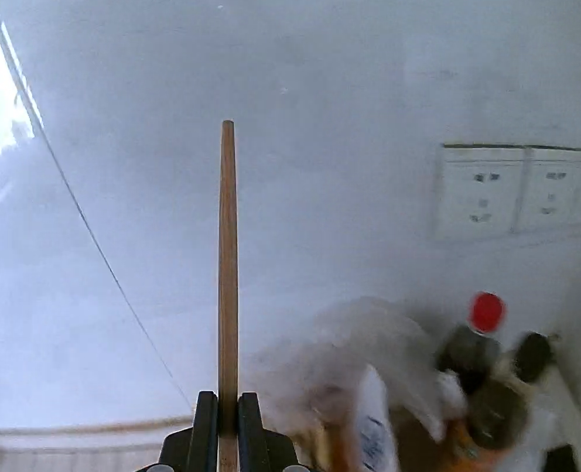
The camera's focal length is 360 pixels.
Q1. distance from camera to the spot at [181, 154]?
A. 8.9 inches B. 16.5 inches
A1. A

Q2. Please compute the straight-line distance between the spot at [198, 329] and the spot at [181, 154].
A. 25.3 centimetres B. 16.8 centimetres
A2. B

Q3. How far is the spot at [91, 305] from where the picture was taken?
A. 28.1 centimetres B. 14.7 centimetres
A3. A

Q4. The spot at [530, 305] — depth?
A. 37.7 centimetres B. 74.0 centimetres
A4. A

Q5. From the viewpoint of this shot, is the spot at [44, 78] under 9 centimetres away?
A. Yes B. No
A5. B

